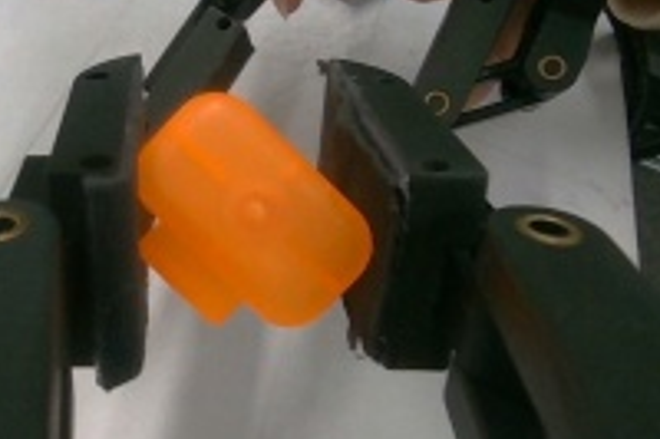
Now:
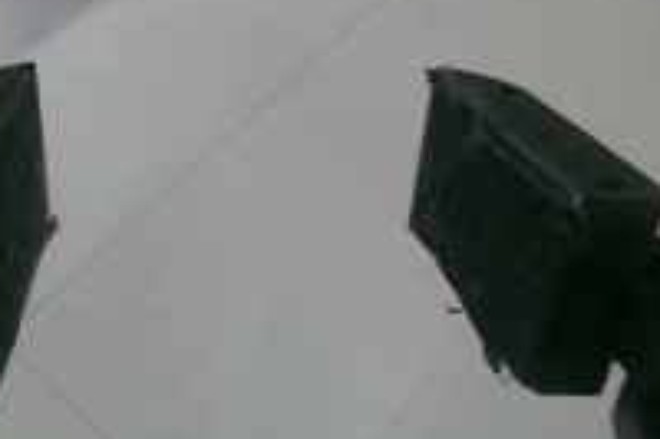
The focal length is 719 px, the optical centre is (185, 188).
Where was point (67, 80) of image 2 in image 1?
out of view
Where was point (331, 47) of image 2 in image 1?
out of view
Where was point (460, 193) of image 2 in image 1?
on the gripper
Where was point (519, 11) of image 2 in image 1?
hidden
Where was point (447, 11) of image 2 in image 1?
hidden
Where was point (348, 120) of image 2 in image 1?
out of view
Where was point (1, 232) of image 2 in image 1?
on the gripper
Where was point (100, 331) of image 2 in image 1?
out of view
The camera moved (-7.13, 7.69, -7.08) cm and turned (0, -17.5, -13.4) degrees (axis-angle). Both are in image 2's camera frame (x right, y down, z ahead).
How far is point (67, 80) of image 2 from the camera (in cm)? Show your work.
Match in image 1: out of view, so can't triangulate
Depth ≈ 24.5 cm
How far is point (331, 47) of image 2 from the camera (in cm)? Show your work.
Match in image 1: out of view, so can't triangulate
Depth ≈ 26.5 cm
